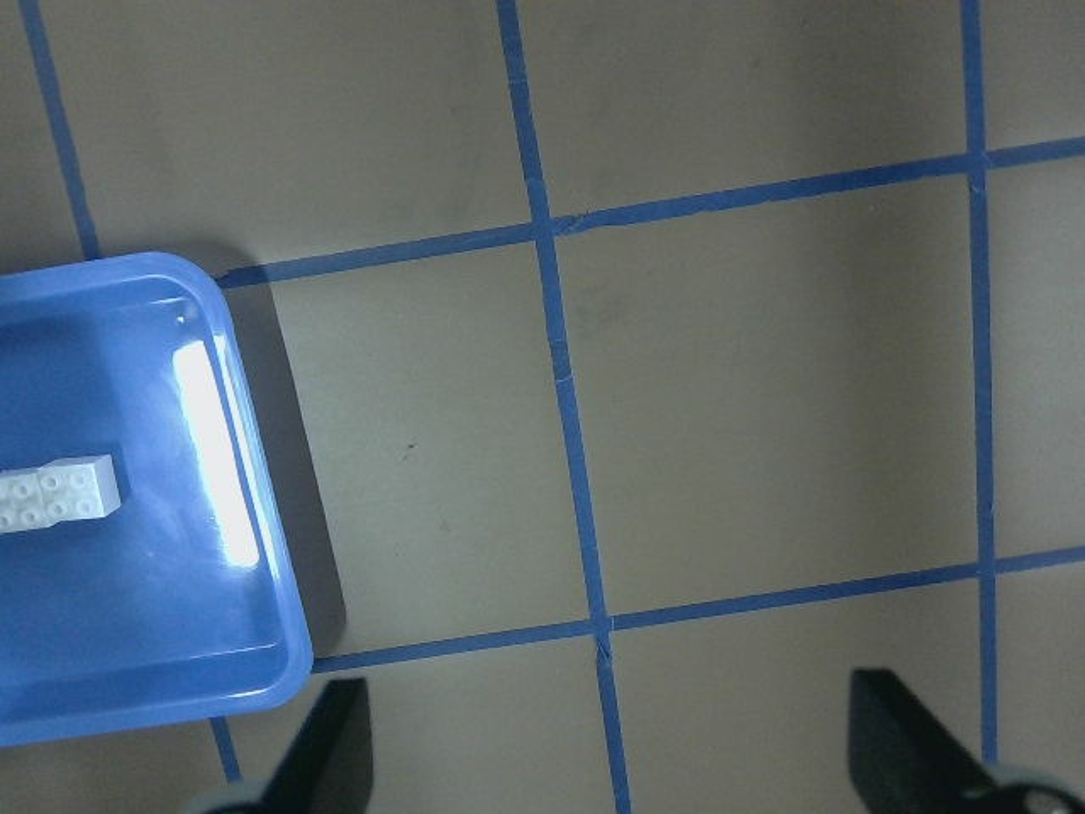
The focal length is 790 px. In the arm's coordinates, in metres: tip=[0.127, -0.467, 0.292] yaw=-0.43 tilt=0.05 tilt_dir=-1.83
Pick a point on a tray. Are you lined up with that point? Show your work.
Tray: pixel (280, 628)
Where the gripper would land: (563, 424)
Offset right in the image ≈ -0.175 m
Offset up in the image ≈ -0.123 m
Image right, in the arm's axes = (cos(yaw), sin(yaw)) = (cos(-0.43), sin(-0.43)) = (0.909, -0.417)
Image up, in the arm's axes = (-sin(yaw), cos(yaw)) = (0.417, 0.909)
Move = offset right × image right + offset up × image up = -0.175 × (0.909, -0.417) + (-0.123) × (0.417, 0.909) = (-0.210, -0.039) m
Goal = tip + move = (0.127, -0.467) + (-0.210, -0.039) = (-0.083, -0.506) m
Length of the move = √((-0.210)² + (-0.039)²) = 0.214 m
Lined up (within 0.02 m)? 0.214 ≥ 0.02, so no
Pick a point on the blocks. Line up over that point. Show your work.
Blocks: pixel (61, 490)
Where the gripper would land: (563, 424)
Offset right in the image ≈ -0.281 m
Offset up in the image ≈ -0.026 m
Image right, in the arm's axes = (cos(yaw), sin(yaw)) = (cos(-0.43), sin(-0.43)) = (0.909, -0.417)
Image up, in the arm's axes = (-sin(yaw), cos(yaw)) = (0.417, 0.909)
Move = offset right × image right + offset up × image up = -0.281 × (0.909, -0.417) + (-0.026) × (0.417, 0.909) = (-0.266, 0.094) m
Goal = tip + move = (0.127, -0.467) + (-0.266, 0.094) = (-0.139, -0.373) m
Length of the move = √((-0.266)² + 0.094²) = 0.282 m
Lined up already (within 0.02 m)? 0.282 ≥ 0.02, so no
